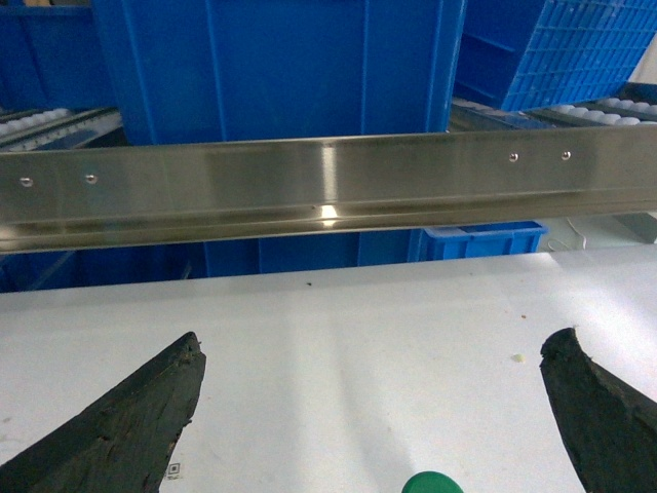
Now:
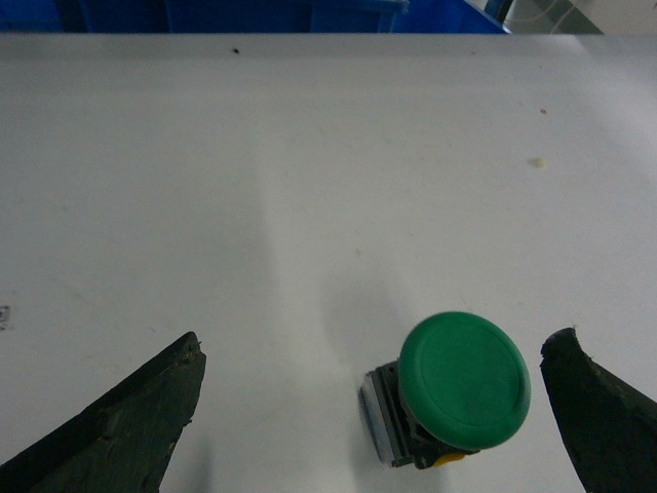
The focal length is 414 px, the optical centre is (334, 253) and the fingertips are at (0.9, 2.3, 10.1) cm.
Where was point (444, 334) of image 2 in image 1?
[424, 484]
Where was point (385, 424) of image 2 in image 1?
out of view
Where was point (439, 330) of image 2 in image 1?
[422, 482]
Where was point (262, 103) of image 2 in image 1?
[326, 322]
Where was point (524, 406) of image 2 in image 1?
out of view
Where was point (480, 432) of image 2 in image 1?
out of view
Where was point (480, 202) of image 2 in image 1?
[475, 390]
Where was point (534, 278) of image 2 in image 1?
[515, 448]
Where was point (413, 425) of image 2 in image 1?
out of view
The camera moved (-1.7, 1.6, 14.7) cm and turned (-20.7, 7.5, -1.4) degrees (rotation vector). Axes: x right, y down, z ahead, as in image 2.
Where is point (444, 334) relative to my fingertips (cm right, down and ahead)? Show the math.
Same point in image 1: (424, 484)
Lens distortion: small
Without the rotation = (424, 484) rotated by (20.7, -7.5, 1.4) degrees = (358, 313)
Parallax in x = 358 - 444 = -86 px
Pixels from centre = 358 - 334 = 24 px
Depth = (focal length * move right - pixels from centre * move ahead) / parallax = (414 * (-1.7) - 24 * 14.7) / (-86) = (-703.8 - 352.8) / (-86) = -1056.6 / (-86) = 12.3 cm
Right of the camera = (x - centre x) * depth / focal length = (444 - 334) * 12.3 / 414 = 3.3 cm
Down from the camera = (y - centre y) * depth / focal length = (334 - 253) * 12.3 / 414 = 2.4 cm
From the fingertips = (right, down, depth) - fingertips = (3.3, 2.4, 12.3) - (0.9, 2.3, 10.1) = (2.4, 0.1, 2.2) cm
Would closing now pinch that exact spot? no
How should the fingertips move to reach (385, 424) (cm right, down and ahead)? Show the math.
Same point in image 1: out of view, so can't triangulate
Estimated depth: about 14.8 cm
Right of the camera = (x - centre x) * depth / focal length = (385 - 334) * 14.8 / 414 = 1.8 cm
Down from the camera = (y - centre y) * depth / focal length = (424 - 253) * 14.8 / 414 = 6.1 cm
From the fingertips = (right, down, depth) - fingertips = (1.8, 6.1, 14.8) - (0.9, 2.3, 10.1) = (0.9, 3.8, 4.7) cm
Would closing now pinch that exact spot? no
